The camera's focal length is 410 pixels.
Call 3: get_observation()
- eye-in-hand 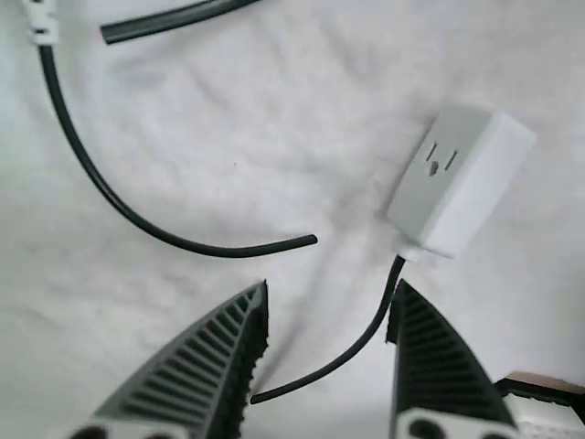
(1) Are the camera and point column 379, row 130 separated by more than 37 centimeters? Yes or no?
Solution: No.
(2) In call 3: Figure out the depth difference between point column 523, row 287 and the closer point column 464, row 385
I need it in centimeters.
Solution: Point column 523, row 287 is 11.4 centimeters farther back.
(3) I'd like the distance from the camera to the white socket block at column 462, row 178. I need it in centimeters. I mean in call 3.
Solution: It's about 13.9 centimeters away.
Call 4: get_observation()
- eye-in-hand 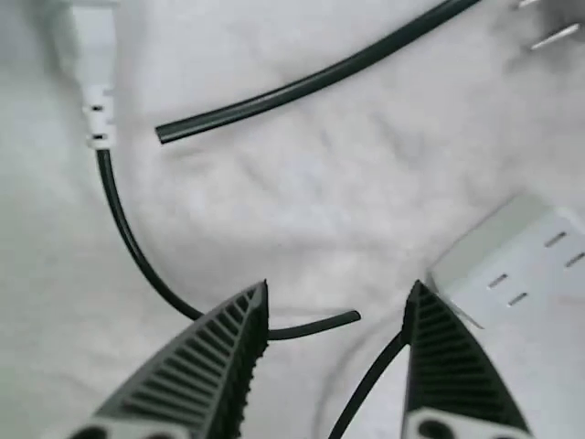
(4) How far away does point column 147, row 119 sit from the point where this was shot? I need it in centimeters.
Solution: The camera is 13.4 centimeters from point column 147, row 119.
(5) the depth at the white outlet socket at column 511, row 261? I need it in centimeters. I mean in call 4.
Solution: I'd estimate 16.2 centimeters.
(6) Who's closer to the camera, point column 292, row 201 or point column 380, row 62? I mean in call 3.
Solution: That would be point column 380, row 62.
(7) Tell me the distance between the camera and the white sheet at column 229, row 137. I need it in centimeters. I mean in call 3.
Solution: 15.2 centimeters, roughly.
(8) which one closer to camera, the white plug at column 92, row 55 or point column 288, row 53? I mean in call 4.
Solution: The white plug at column 92, row 55 is nearer.
